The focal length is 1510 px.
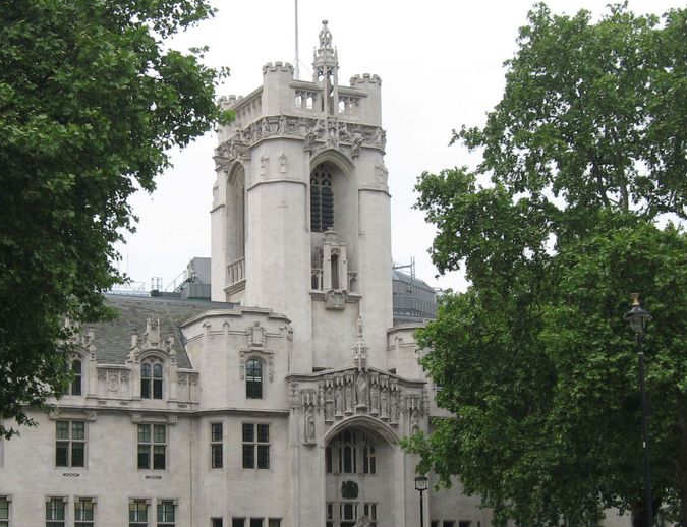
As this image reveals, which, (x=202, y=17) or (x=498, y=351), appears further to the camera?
(x=498, y=351)

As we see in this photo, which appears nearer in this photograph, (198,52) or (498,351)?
(198,52)

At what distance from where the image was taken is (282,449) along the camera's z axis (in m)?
68.1

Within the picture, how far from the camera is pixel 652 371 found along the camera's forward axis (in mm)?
41446

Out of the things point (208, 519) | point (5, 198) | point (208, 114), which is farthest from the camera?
point (208, 519)

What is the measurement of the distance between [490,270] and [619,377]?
6887 millimetres

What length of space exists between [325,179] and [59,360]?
42.0 meters

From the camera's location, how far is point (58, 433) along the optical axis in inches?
2565

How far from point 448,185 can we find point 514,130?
9.88ft

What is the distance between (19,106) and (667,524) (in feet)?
182

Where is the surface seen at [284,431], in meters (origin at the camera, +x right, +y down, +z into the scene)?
(-2.67, 7.63, 68.33)

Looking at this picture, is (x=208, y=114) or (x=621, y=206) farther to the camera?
(x=621, y=206)

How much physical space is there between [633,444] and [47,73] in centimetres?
2165

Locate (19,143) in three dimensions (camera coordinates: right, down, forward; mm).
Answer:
(-5633, -2082, 26273)

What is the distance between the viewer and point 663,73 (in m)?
45.4

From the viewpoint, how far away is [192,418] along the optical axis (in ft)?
223

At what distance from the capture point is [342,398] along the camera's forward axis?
68626 mm

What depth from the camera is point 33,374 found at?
3168 centimetres

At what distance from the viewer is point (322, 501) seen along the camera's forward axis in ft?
221

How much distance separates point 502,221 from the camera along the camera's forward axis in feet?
154

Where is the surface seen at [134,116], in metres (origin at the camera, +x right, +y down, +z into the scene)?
(-4.14, -2.92, 29.96)

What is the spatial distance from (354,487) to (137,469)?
1005 cm

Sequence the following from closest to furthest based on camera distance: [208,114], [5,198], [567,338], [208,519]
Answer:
1. [5,198]
2. [208,114]
3. [567,338]
4. [208,519]
